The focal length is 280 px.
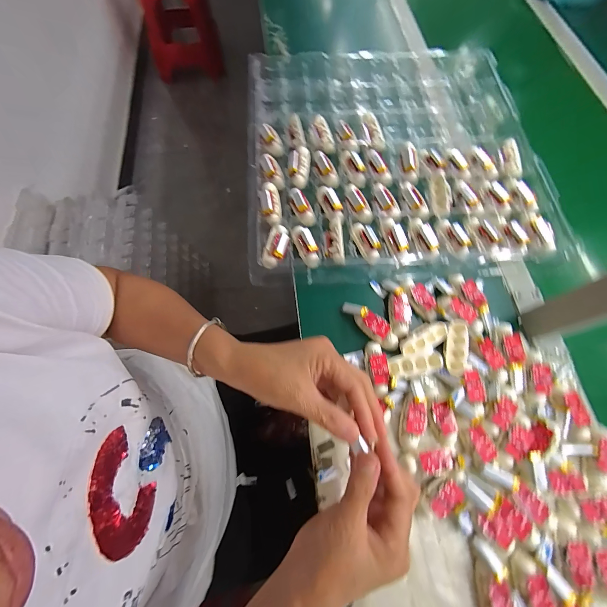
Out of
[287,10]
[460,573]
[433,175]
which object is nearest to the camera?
[460,573]

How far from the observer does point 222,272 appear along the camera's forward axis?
3.871ft

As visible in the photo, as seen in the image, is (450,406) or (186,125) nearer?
(450,406)

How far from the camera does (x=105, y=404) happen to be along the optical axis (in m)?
0.239

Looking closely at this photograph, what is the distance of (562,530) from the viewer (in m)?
0.284

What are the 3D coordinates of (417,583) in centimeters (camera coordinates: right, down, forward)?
(11.1, 27.4, 27.1)

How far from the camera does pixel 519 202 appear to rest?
0.427 meters

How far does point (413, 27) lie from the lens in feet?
4.001

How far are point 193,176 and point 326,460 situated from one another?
1.487 metres

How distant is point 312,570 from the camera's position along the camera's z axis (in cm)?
20.5

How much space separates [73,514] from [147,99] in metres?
1.937

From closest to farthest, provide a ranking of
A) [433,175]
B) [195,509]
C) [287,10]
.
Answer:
[195,509]
[433,175]
[287,10]

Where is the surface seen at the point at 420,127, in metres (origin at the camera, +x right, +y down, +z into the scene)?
(0.215, -0.322, 0.507)

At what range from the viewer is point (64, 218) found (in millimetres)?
763

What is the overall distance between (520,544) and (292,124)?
61.7 centimetres

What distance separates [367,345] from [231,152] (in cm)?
139.9

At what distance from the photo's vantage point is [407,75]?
542 millimetres

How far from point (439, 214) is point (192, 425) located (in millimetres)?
462

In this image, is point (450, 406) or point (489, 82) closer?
point (450, 406)

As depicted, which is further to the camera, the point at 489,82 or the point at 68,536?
the point at 489,82

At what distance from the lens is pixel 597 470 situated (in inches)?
11.77

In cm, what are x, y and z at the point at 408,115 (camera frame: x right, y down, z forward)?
(18.5, -33.3, 49.0)

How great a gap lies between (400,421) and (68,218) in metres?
0.952
